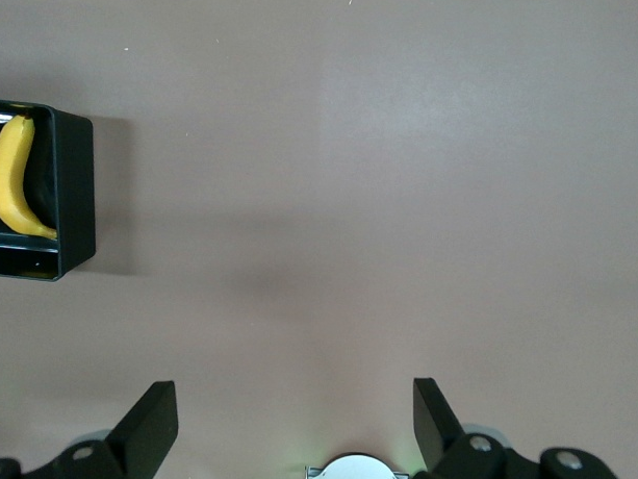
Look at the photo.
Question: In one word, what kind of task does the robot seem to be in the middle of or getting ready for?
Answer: Sorting

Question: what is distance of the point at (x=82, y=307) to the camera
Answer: It's roughly 69 centimetres from the lens.

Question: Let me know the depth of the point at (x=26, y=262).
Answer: It's about 63 centimetres away.

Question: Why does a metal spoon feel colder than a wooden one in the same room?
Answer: Metal conducts heat away from your hand faster than wood does.

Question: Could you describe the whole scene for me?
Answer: A mostly bare, greyish surface fills the view, with a black container holding a yellow banana at the left edge. Two dark gripper fingers reach in from the bottom corners. Between them, a white rounded object peeks in at the bottom edge.

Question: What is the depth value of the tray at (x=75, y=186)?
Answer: It's roughly 59 centimetres from the lens.

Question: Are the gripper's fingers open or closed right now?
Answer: The gripper's fingers are spread wide open.

